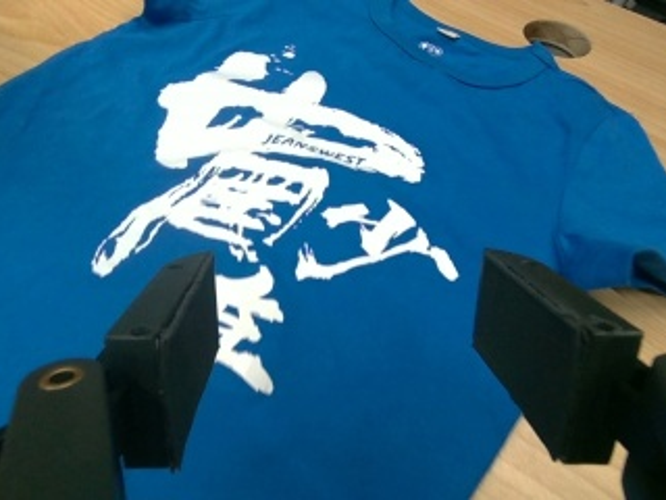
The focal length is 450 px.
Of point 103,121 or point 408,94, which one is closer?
point 103,121

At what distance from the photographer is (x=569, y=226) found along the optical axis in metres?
0.239

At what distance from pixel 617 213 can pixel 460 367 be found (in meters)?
0.133

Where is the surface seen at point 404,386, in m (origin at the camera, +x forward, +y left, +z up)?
(0.180, -0.028, -0.054)

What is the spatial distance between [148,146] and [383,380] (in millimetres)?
170

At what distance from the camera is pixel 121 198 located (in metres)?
0.216

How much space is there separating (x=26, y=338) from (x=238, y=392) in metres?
0.088

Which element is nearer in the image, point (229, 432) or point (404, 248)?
point (229, 432)

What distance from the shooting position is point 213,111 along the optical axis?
258 mm

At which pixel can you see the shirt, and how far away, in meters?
(32, 209), 0.207 meters

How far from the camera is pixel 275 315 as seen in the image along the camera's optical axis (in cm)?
19.0

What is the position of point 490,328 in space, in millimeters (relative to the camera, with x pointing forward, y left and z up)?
(98, -33, -16)

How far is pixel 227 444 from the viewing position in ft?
0.525

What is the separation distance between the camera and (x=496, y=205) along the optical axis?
242 millimetres

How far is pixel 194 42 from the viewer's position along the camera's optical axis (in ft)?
0.971

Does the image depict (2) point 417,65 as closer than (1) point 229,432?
No

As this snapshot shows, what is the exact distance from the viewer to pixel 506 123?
0.921 ft

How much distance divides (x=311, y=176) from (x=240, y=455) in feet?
0.454
